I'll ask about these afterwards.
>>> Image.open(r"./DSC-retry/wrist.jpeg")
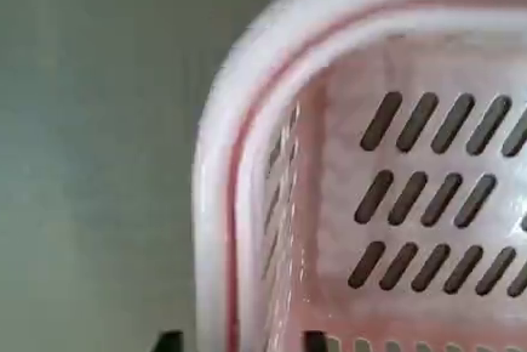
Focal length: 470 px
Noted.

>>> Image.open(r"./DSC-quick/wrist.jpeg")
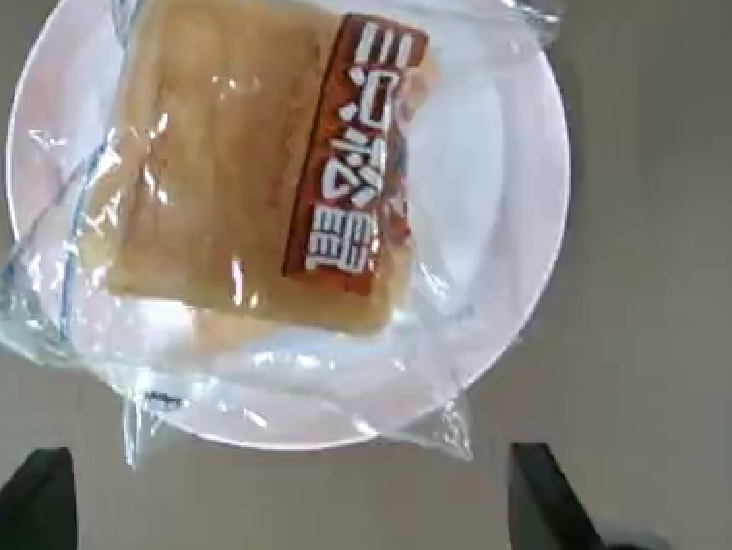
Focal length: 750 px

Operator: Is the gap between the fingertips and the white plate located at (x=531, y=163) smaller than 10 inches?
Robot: yes
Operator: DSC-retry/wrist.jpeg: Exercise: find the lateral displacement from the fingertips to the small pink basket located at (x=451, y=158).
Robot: right: 4.0 inches
